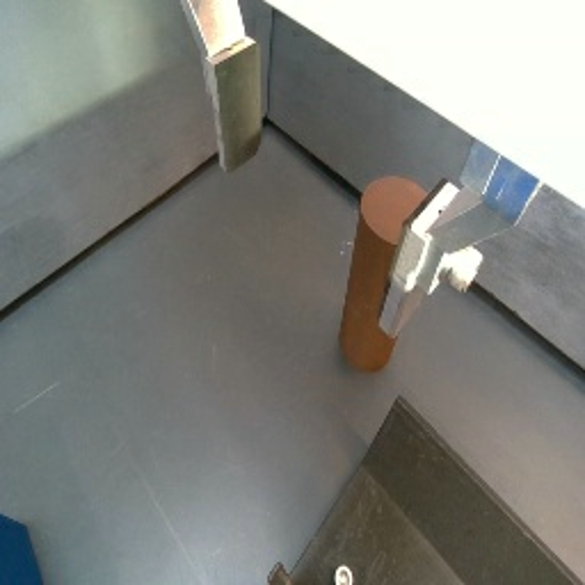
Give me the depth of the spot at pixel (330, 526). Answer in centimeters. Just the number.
20.5
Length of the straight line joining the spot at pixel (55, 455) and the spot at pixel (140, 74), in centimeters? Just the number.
24.0
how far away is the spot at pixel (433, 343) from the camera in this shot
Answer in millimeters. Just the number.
268
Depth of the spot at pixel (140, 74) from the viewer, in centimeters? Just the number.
31.3
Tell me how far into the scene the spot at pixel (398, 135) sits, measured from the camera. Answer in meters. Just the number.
0.309
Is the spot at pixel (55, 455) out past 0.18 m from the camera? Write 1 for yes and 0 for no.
1
